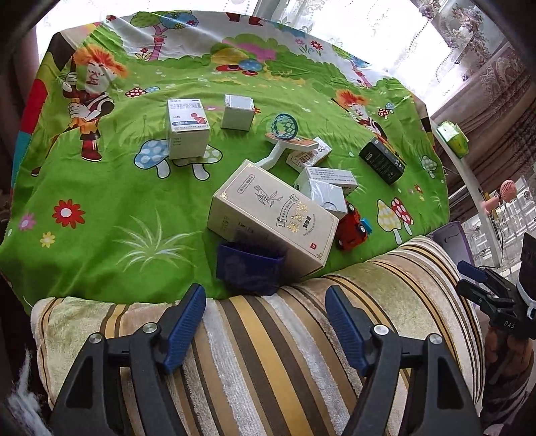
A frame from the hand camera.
Does the width of the beige box at pixel (255, 209) exceed 100 mm? no
Need the closer of the striped cushion and the black box at pixel (375, 153) to the camera. striped cushion
Estimate the physical length of the beige box at pixel (255, 209) from the picture. Answer in mm. 95
